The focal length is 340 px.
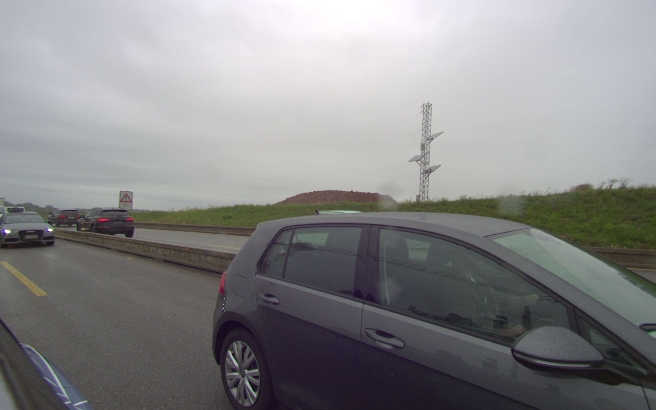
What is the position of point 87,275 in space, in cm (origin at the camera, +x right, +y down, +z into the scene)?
(-545, 161, 789)

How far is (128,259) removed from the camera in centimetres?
1033

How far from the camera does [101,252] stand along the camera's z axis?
1233 centimetres

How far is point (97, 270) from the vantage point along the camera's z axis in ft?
27.9

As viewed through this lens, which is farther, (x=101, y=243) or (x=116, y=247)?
(x=101, y=243)

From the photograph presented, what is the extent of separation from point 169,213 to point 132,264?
41.7 metres

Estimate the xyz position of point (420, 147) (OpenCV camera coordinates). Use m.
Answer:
(9.77, -5.52, 34.31)

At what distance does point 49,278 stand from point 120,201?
32.9 metres

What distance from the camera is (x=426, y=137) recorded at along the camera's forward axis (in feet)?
111

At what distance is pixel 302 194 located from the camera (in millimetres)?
48739

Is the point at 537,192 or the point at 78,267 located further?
the point at 537,192

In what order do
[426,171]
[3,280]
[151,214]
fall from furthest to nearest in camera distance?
[151,214], [426,171], [3,280]

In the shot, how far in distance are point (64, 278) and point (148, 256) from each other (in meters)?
3.01

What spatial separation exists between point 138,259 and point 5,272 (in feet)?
9.95

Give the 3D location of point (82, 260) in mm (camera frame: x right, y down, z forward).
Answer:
(-7305, 1672, 10360)

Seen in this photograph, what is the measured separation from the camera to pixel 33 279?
24.2 ft

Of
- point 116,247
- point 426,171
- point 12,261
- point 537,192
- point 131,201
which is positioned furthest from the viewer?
point 131,201

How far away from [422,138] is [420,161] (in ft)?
7.51

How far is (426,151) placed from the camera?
34.1 meters

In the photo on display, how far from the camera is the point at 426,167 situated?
33.9 metres

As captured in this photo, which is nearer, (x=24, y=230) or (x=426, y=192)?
(x=24, y=230)

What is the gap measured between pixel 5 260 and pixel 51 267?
8.55ft

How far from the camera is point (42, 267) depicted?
29.8 ft
